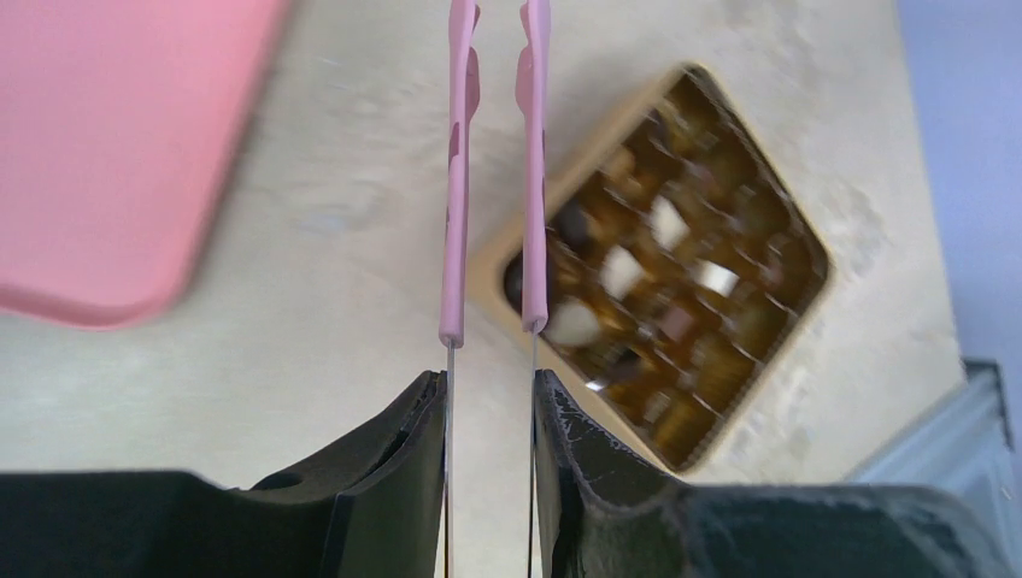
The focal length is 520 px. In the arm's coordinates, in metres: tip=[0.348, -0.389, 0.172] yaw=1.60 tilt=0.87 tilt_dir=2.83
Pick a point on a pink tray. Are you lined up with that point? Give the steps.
Pink tray: at (129, 72)
Spot straight below the gripper: (400, 332)
Gap right in the picture ≈ -0.124 m
Gap up in the picture ≈ 0.123 m
Picture right, in the arm's axes = (cos(yaw), sin(yaw)) = (cos(1.60), sin(1.60)) = (-0.029, 1.000)
Picture up, in the arm's axes = (-sin(yaw), cos(yaw)) = (-1.000, -0.029)
Move = gap right * picture right + gap up * picture up = -0.124 * (-0.029, 1.000) + 0.123 * (-1.000, -0.029) = (-0.119, -0.128) m
Target = tip + move = (0.348, -0.389) + (-0.119, -0.128) = (0.229, -0.517) m
Distance to move = sqrt((-0.119)^2 + (-0.128)^2) = 0.175 m
Lined up (within 0.02 m)? 0.175 >= 0.02, so no
